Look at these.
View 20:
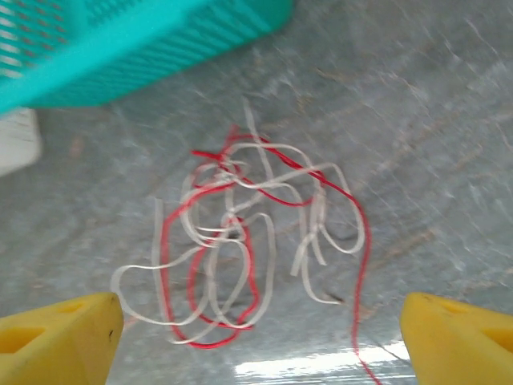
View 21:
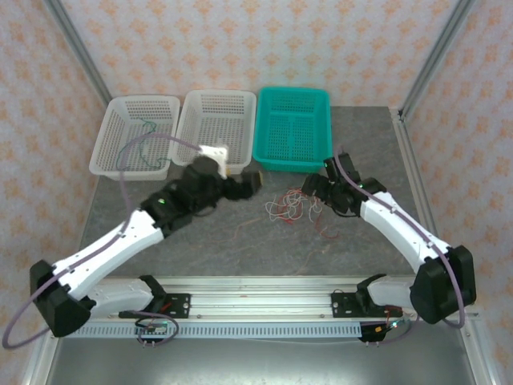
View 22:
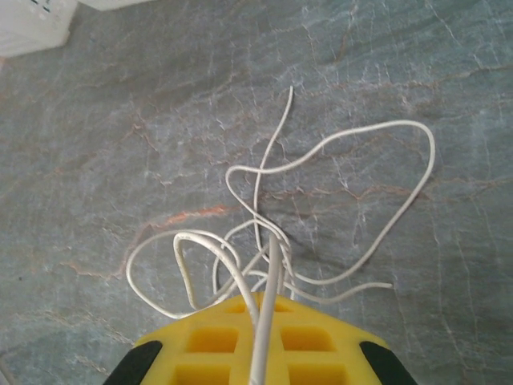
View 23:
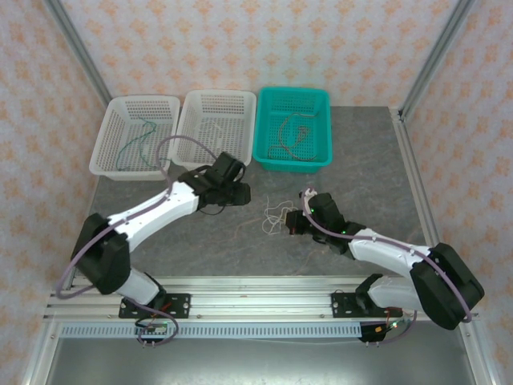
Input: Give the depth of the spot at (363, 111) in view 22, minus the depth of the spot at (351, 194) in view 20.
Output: -42 mm
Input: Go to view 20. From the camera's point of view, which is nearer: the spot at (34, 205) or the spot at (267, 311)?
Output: the spot at (267, 311)
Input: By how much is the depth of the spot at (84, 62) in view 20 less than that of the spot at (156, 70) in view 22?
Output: 127 mm
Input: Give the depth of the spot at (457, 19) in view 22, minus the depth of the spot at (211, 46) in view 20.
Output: -61 mm
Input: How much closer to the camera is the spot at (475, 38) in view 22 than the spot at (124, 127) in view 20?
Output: 132 mm
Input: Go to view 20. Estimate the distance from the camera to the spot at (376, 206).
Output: ~198 mm
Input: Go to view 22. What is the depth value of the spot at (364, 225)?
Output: ~147 mm
